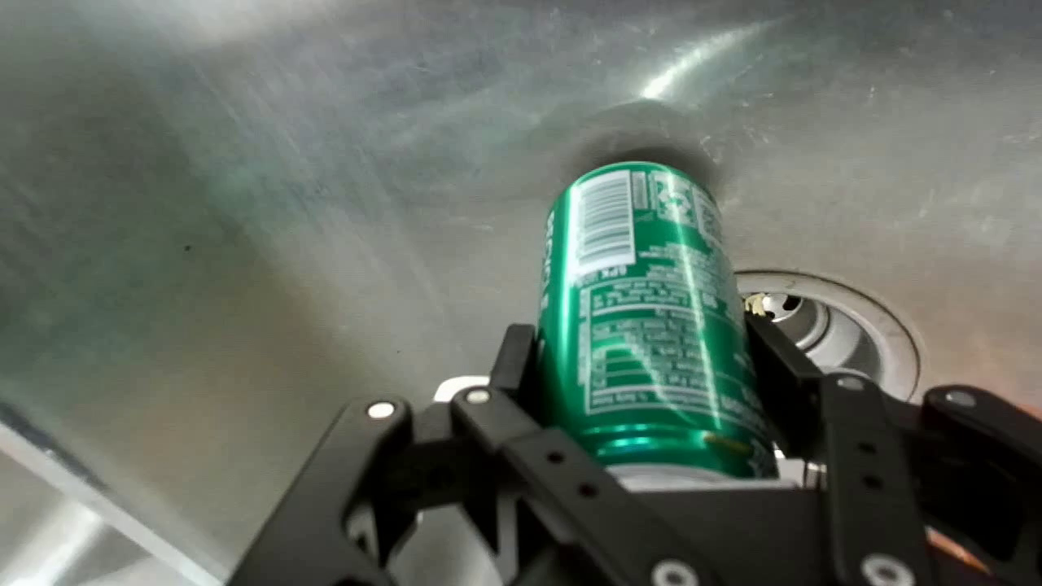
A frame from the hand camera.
The width across the green soda can works out to 5.3 cm.
Seen from the camera, the green soda can lies at a depth of 14.6 cm.
